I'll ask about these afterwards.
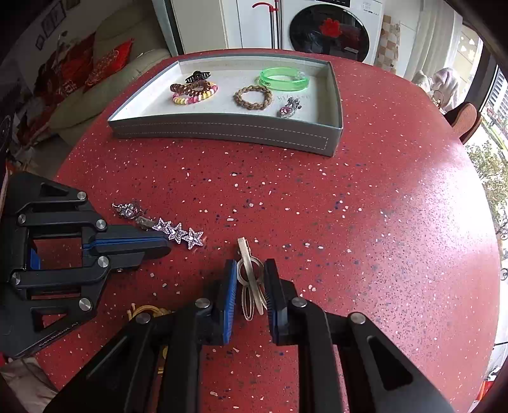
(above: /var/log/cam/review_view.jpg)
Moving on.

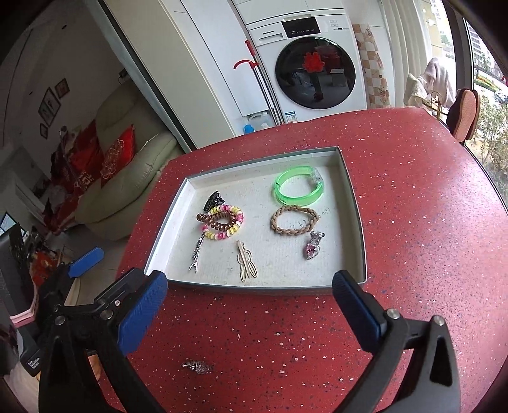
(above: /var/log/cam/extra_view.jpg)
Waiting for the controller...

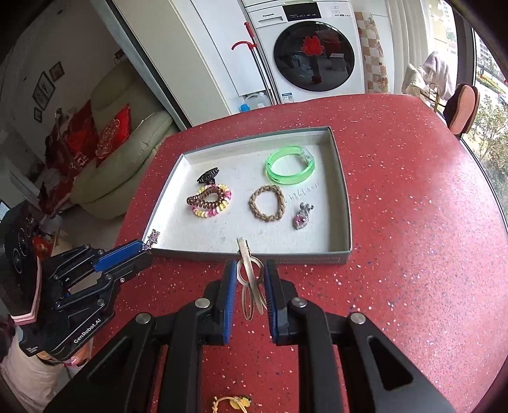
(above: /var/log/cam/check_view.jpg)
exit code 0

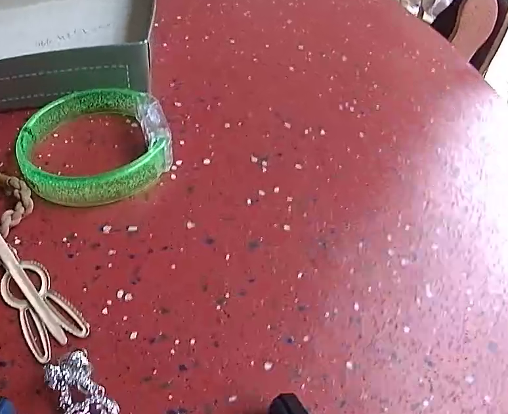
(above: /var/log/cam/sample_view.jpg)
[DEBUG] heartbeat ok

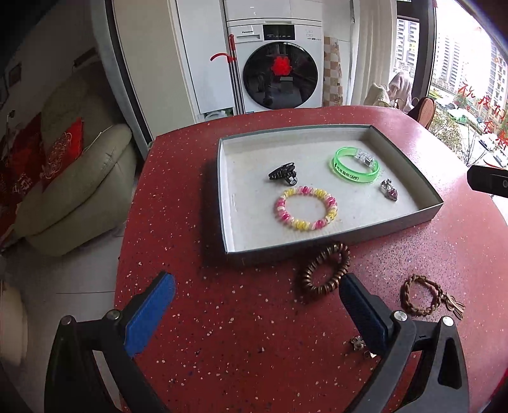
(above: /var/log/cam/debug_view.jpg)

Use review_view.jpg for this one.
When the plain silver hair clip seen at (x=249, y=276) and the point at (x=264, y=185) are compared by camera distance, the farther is the point at (x=264, y=185).
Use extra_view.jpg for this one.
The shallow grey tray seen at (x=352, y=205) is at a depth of 0.208 metres.
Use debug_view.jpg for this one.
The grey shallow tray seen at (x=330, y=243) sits 0.178 metres from the camera.
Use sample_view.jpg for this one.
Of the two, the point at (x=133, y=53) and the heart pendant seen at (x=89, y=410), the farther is the point at (x=133, y=53).
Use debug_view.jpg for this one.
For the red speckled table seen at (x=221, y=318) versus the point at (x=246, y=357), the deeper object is the red speckled table seen at (x=221, y=318).
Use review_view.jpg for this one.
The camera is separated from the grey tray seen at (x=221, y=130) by 0.181 metres.
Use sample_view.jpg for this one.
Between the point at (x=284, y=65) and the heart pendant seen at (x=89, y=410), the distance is 0.243 metres.
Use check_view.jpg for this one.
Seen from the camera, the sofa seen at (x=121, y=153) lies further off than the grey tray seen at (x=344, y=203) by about 0.685 metres.
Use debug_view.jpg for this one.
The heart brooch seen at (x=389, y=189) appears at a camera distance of 0.228 metres.
